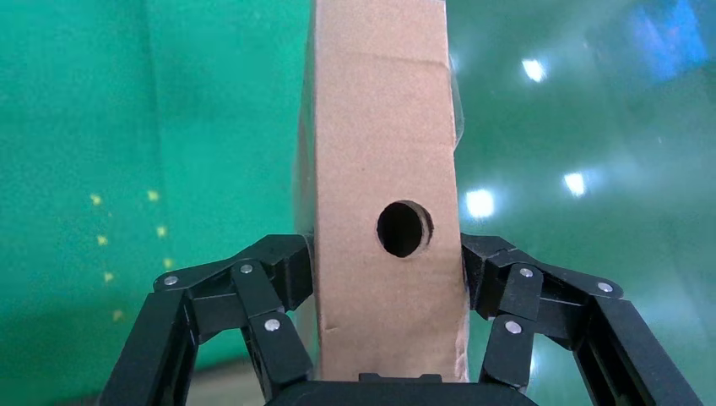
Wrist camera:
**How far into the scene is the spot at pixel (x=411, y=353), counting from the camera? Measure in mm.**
120 mm

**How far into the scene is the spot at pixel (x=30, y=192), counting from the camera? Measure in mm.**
462 mm

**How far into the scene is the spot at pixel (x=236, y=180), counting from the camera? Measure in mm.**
566 mm

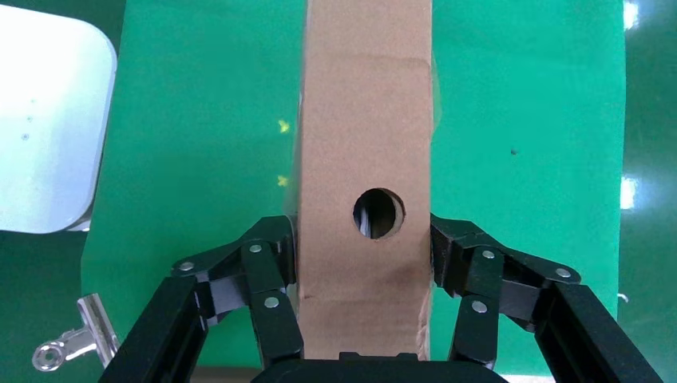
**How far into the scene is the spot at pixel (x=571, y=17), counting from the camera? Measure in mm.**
374 mm

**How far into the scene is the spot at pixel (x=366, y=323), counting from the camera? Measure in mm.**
127 mm

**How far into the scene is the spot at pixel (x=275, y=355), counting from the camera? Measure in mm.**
74 mm

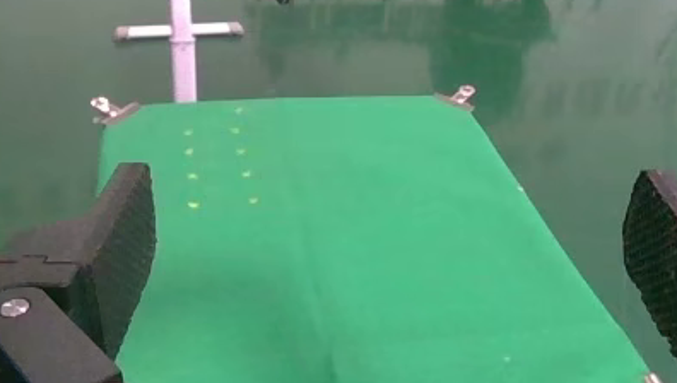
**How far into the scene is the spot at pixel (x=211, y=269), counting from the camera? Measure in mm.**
972 mm

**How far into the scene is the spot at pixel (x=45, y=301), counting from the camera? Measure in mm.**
104 mm

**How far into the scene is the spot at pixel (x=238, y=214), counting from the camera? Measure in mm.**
1060 mm

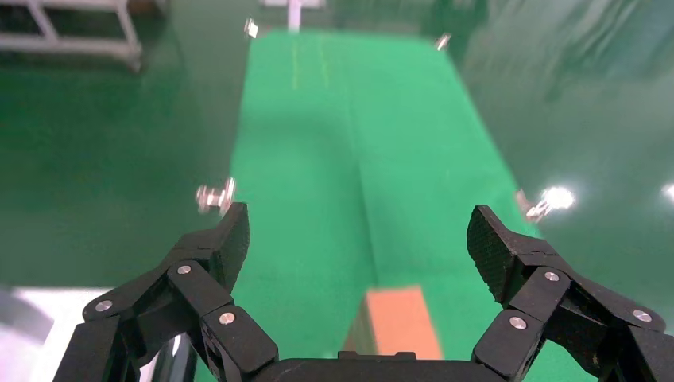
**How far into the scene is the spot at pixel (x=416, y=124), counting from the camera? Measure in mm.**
823 mm

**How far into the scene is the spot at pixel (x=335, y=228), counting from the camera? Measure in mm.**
638 mm

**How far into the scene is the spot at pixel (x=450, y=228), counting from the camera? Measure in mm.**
643 mm

